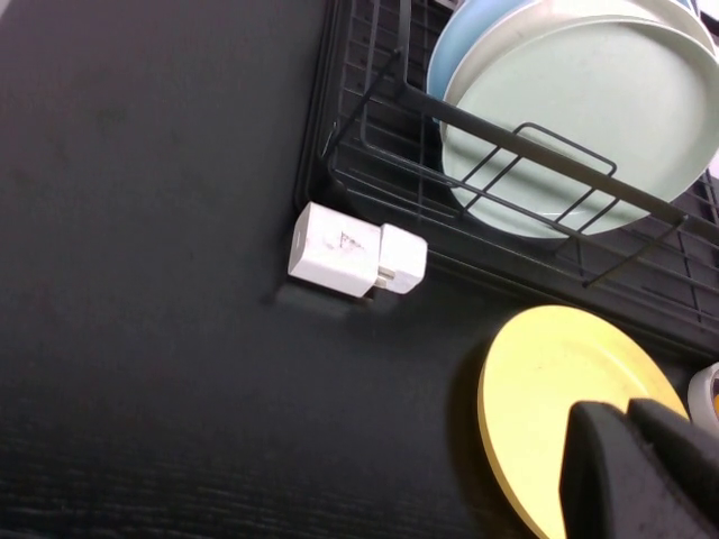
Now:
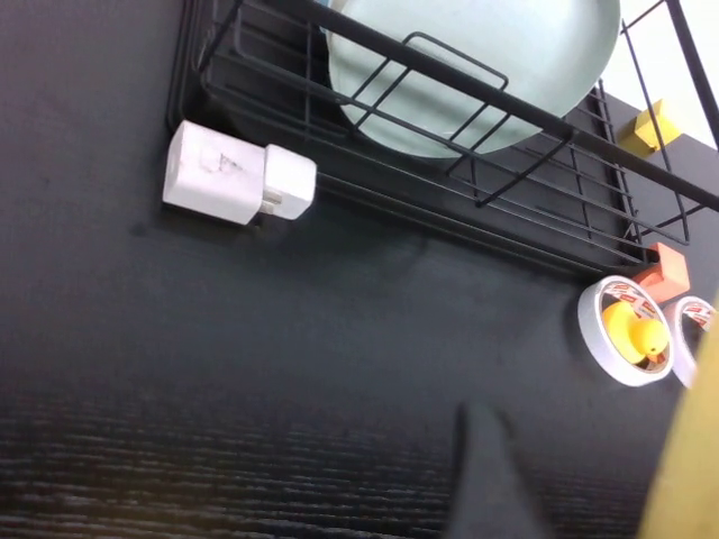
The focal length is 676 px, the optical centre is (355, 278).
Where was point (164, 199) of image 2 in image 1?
[289, 272]
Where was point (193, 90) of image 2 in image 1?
[319, 174]
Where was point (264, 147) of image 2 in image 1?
[380, 226]
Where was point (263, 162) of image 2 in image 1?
[379, 240]
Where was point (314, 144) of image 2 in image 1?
[425, 223]
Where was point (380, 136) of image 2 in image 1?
[488, 217]
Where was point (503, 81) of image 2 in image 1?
[612, 167]
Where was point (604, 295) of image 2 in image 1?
[715, 381]
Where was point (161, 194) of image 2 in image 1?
[286, 267]
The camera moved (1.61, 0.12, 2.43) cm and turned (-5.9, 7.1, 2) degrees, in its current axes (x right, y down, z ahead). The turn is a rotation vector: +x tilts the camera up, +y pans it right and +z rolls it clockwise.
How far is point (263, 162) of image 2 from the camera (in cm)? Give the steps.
Same point in image 1: (379, 240)
Lens distortion: small
With the camera's turn undone = (379, 240) rotated by (5.9, -7.1, -2) degrees = (292, 170)
Parallax in x = 292 - 263 = 29 px
Pixels from centre = 292 - 355 = -63 px
Depth = (focal length × move right - pixels from centre × move ahead) / parallax = (676 × 1.61 - (-63) × 2.43) / 29 = (1088.36 - (-153.09)) / 29 = 1241.45 / 29 = 42.8 cm
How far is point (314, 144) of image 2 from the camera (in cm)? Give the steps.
Same point in image 1: (425, 223)
Lens distortion: small
With the camera's turn undone = (425, 223) rotated by (5.9, -7.1, -2) degrees = (338, 151)
Parallax in x = 338 - 314 = 24 px
Pixels from centre = 338 - 355 = -17 px
Depth = (focal length × move right - pixels from centre × move ahead) / parallax = (676 × 1.61 - (-17) × 2.43) / 24 = (1088.36 - (-41.31)) / 24 = 1129.67 / 24 = 47.1 cm
